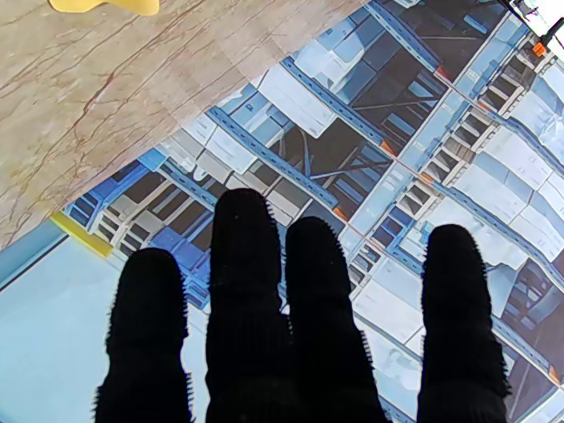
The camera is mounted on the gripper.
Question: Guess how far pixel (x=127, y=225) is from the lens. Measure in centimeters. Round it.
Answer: 49 cm.

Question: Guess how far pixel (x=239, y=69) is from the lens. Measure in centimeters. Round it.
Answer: 54 cm.

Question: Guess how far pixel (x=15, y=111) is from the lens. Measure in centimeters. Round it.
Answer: 29 cm.

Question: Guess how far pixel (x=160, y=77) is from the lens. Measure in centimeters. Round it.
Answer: 40 cm.

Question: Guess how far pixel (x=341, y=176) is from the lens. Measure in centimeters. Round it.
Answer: 59 cm.

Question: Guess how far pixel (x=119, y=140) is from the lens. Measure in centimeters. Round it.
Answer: 44 cm.

